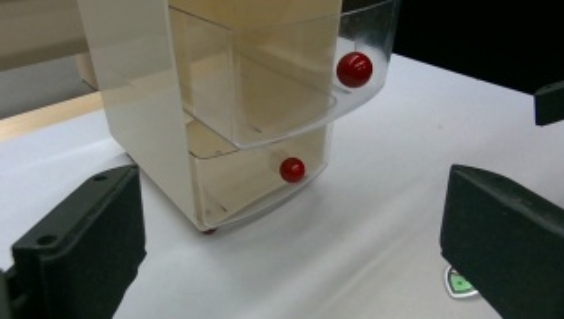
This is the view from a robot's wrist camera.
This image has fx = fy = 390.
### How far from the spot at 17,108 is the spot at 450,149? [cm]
About 158.2 cm

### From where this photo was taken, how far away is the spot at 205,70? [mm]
About 182 mm

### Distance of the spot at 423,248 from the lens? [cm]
About 28.5 cm

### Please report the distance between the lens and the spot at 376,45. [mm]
About 208 mm

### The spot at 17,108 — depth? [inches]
About 56.2 in

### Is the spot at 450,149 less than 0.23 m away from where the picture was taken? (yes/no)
No

